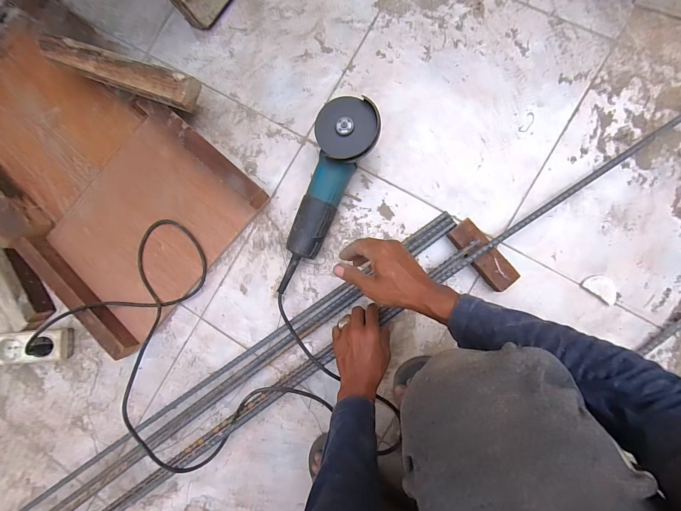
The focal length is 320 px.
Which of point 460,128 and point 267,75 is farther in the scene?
point 267,75

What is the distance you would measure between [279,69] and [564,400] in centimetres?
68.2

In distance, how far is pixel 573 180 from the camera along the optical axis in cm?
54.0

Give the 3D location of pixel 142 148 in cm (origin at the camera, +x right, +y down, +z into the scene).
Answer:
(-39.6, -21.4, 63.8)

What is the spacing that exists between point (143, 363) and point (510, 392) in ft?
2.201

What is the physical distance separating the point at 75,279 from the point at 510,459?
0.770m

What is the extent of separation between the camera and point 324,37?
2.038ft

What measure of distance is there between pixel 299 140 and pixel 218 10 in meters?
0.310

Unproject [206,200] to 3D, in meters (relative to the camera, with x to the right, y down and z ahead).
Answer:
(-0.257, -0.105, 0.613)

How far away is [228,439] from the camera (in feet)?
1.925

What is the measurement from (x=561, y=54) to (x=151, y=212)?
2.677ft

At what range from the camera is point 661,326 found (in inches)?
19.95

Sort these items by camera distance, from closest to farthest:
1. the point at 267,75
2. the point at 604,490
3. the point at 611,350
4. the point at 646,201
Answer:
1. the point at 604,490
2. the point at 611,350
3. the point at 646,201
4. the point at 267,75

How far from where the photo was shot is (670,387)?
253 millimetres

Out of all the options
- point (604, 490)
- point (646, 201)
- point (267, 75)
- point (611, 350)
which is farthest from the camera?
point (267, 75)

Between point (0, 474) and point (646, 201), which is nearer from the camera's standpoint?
point (646, 201)

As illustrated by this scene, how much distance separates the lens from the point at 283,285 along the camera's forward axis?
56.3 cm

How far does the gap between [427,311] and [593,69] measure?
54.7cm

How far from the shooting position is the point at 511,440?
161mm

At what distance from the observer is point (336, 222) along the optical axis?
592 mm

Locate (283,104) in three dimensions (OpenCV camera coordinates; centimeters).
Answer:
(-11.2, -29.6, 62.5)

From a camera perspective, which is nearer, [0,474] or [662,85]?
[662,85]

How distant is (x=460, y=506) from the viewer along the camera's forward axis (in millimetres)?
156
